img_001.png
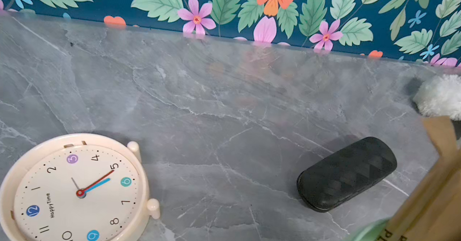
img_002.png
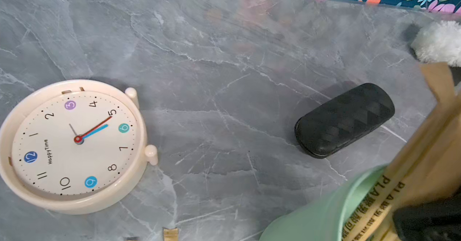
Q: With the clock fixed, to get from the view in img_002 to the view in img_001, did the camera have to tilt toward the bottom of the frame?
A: No.
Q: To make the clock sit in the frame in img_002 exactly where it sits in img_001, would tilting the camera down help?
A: No.
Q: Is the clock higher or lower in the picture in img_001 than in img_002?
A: Lower.
